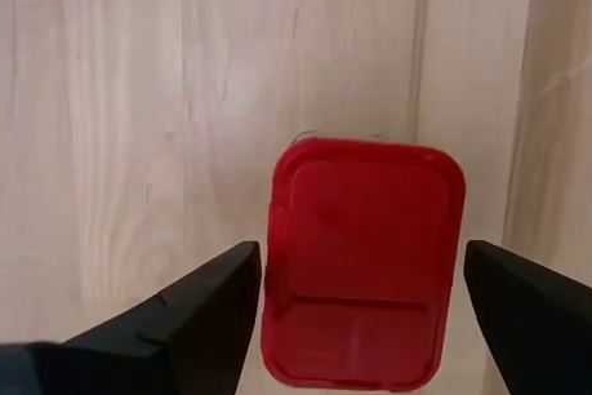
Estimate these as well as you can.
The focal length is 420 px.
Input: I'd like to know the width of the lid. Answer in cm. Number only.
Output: 4.7
